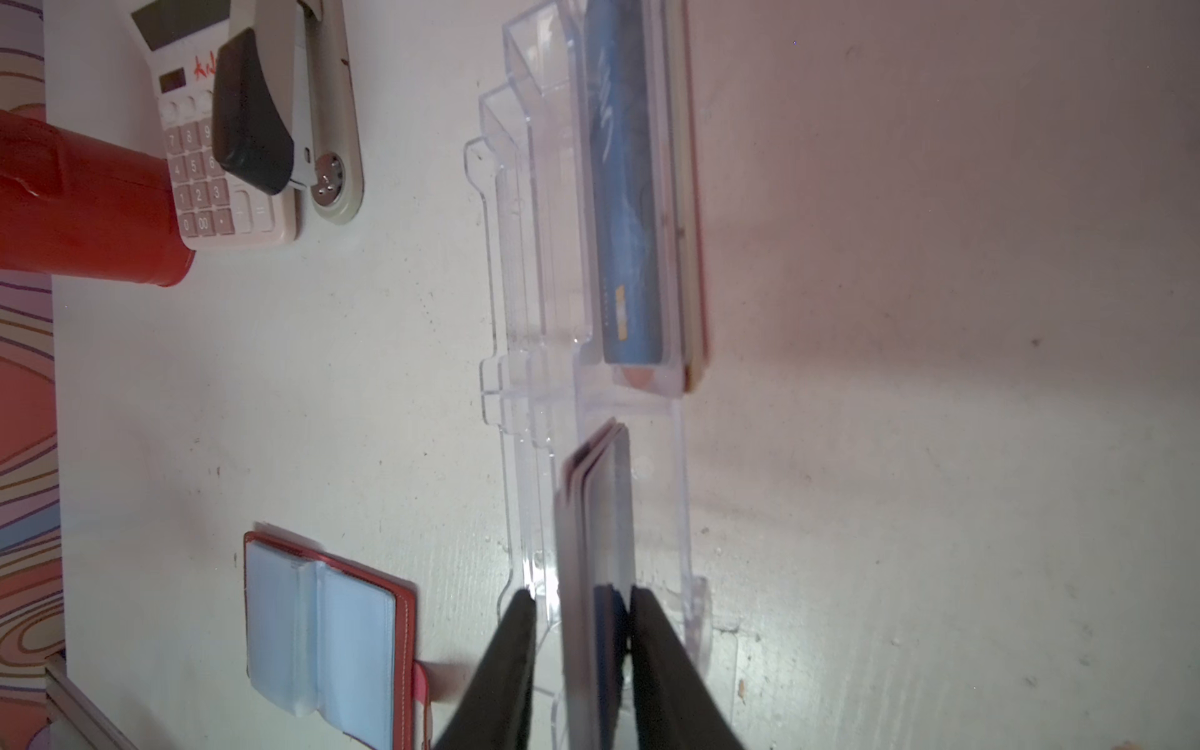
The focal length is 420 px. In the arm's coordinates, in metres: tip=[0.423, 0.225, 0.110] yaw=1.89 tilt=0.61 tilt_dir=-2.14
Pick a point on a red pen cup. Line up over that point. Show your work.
Red pen cup: at (85, 194)
Where the gripper would land: (670, 500)
Error right in the picture ≈ -0.358 m
Error up in the picture ≈ 0.153 m
Picture right, in the arm's axes = (cos(yaw), sin(yaw)) = (cos(1.89), sin(1.89)) = (-0.314, 0.949)
Picture up, in the arm's axes = (-sin(yaw), cos(yaw)) = (-0.949, -0.314)
Move = error right × picture right + error up × picture up = -0.358 × (-0.314, 0.949) + 0.153 × (-0.949, -0.314) = (-0.033, -0.388) m
New position = tip + move = (0.423, 0.225) + (-0.033, -0.388) = (0.390, -0.163) m
Distance to move = √((-0.033)² + (-0.388)²) = 0.389 m
Already lined up (within 0.02 m)? 0.389 ≥ 0.02, so no
